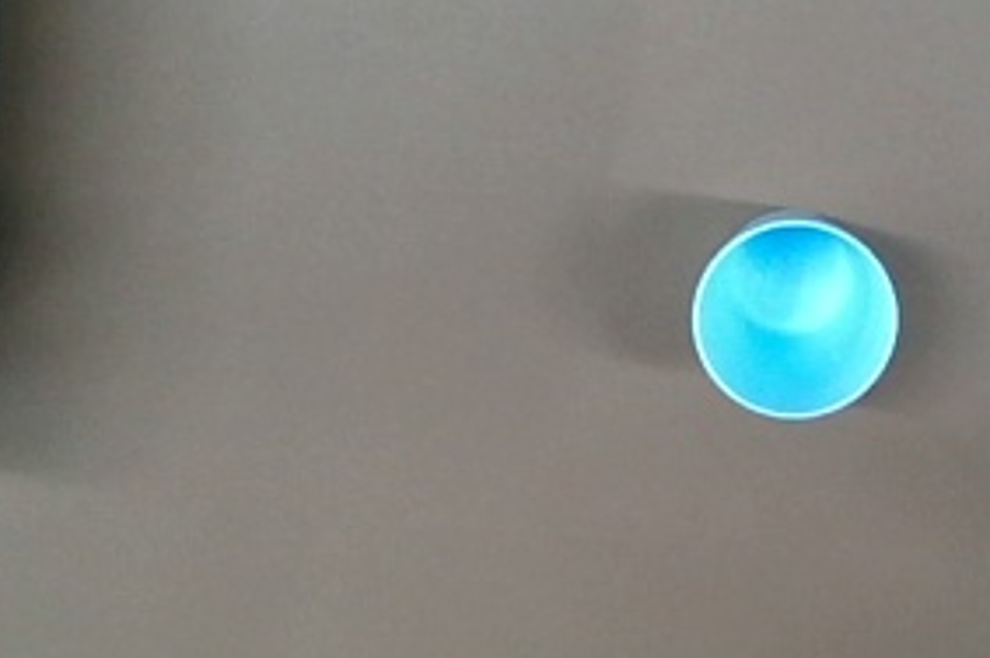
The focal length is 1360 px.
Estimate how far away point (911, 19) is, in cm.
56.6
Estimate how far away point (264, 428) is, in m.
0.624
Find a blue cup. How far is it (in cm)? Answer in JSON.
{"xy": [795, 309], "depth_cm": 58.9}
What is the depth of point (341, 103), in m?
0.587
